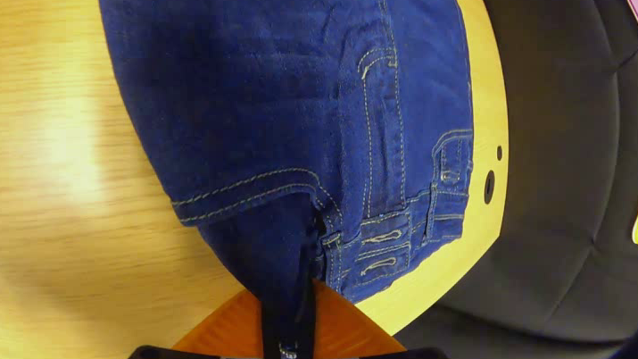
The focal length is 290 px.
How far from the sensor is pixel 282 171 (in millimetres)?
138

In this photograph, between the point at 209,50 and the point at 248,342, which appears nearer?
the point at 248,342

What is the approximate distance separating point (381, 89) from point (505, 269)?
0.571m

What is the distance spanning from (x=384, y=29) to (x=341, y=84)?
72mm

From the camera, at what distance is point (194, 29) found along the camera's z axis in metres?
0.101

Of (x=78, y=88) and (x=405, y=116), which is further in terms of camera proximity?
(x=405, y=116)

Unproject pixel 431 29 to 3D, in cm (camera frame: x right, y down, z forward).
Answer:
(11.5, -16.1, 22.8)

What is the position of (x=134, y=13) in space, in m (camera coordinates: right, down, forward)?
(-0.075, -0.078, 0.082)

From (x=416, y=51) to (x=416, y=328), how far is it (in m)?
0.613

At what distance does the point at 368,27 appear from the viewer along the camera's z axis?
0.168 metres

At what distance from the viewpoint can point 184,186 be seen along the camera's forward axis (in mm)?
111

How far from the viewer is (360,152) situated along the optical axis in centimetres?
17.6

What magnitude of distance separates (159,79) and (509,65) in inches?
23.36

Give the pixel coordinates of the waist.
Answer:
(334, 249)

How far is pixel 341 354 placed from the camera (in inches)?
2.84

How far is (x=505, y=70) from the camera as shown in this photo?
0.444 m

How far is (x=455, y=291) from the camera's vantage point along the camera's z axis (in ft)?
2.036

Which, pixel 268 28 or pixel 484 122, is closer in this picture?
pixel 268 28
